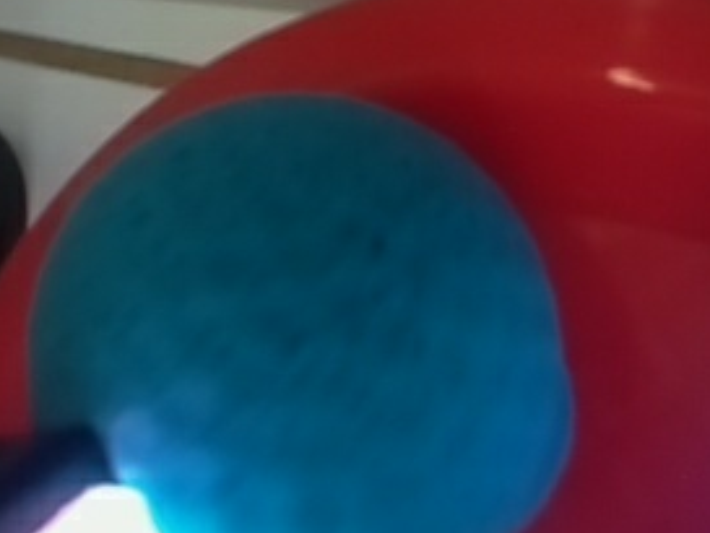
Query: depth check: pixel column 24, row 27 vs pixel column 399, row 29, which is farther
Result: pixel column 24, row 27
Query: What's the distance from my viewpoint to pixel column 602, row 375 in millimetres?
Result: 109
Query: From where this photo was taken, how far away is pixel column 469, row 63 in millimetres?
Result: 104
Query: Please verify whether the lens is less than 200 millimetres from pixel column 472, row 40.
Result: Yep.
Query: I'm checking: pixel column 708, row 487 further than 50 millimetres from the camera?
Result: Yep.
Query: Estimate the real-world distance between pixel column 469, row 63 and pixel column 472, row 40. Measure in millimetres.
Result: 3
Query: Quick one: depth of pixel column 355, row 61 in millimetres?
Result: 109
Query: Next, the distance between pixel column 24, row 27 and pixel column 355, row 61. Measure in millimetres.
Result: 87
